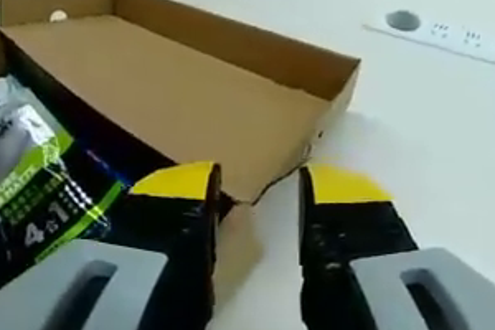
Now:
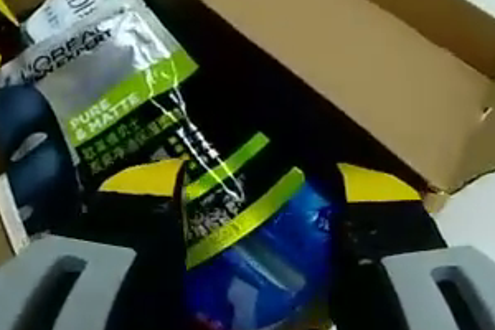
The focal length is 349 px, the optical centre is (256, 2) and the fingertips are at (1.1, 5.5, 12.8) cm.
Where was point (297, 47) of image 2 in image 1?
[149, 112]
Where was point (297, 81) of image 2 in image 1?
[139, 142]
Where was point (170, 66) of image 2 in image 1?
[56, 142]
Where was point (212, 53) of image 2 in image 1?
[82, 128]
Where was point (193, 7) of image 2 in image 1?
[67, 96]
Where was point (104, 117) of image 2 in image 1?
[14, 185]
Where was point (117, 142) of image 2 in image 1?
[25, 202]
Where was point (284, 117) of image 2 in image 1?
[136, 166]
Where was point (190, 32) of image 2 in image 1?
[67, 114]
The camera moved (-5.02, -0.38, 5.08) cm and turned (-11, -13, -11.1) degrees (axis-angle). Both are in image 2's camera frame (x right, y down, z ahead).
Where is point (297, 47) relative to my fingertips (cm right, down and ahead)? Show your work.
In image 1: (149, 112)
Lens distortion: too large to triangulate
Estimated depth ≈ 15.9 cm
Right of the camera = (x - centre x) × depth / focal length = (297 - 256) × 15.9 / 349 = 1.9 cm
Down from the camera = (y - centre y) × depth / focal length = (47 - 2) × 15.9 / 349 = 2.1 cm
From the fingertips = (right, down, depth) - fingertips = (1.9, 2.1, 15.9) - (1.1, 5.5, 12.8) = (0.8, -3.4, 3.1) cm
Between the fingers? no
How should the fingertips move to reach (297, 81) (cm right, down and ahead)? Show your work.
In image 1: (139, 142)
Lens distortion: too large to triangulate
Estimated depth ≈ 13.8 cm
Right of the camera = (x - centre x) × depth / focal length = (297 - 256) × 13.8 / 349 = 1.6 cm
Down from the camera = (y - centre y) × depth / focal length = (81 - 2) × 13.8 / 349 = 3.1 cm
From the fingertips = (right, down, depth) - fingertips = (1.6, 3.1, 13.8) - (1.1, 5.5, 12.8) = (0.5, -2.4, 1.0) cm
Between the fingers? no
